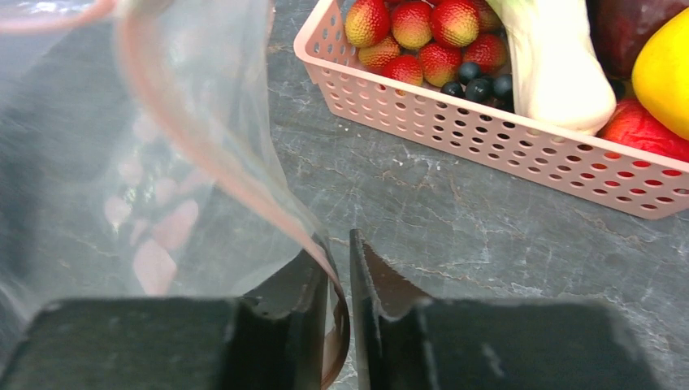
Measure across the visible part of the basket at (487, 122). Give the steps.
Actual size ≈ 28.4 cm
Opposite edges: (295, 39), (673, 213)
Size in the image = √((673 - 295)² + (213 - 39)²) = 416 px
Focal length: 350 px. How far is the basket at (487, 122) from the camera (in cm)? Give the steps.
Distance from the camera = focal length · actual size / size in the image = 350 · 28.4 / 416 = 23.9 cm
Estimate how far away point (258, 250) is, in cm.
29.2
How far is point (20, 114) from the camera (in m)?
0.400
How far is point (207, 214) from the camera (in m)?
0.312
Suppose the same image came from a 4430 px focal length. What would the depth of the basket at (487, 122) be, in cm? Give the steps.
Distance from the camera = focal length · actual size / size in the image = 4430 · 28.4 / 416 = 302.4 cm
